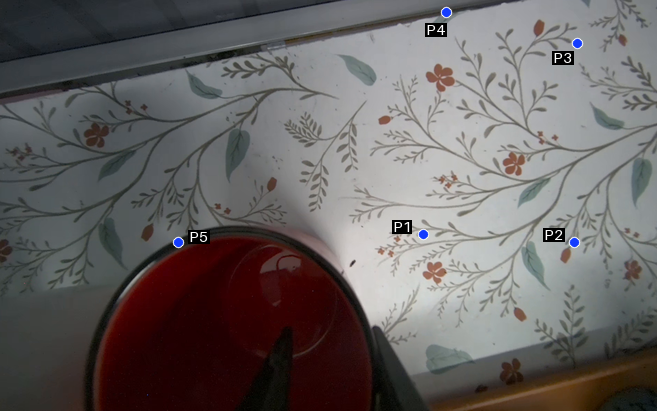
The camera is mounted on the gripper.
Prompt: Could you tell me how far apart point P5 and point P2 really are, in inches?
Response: 9.2

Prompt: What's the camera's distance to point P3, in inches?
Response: 6.6

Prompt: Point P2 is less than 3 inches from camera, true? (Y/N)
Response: N

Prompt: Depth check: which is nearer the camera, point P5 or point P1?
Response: point P5

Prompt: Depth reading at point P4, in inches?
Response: 6.6

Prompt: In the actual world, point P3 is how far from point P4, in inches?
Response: 3.8

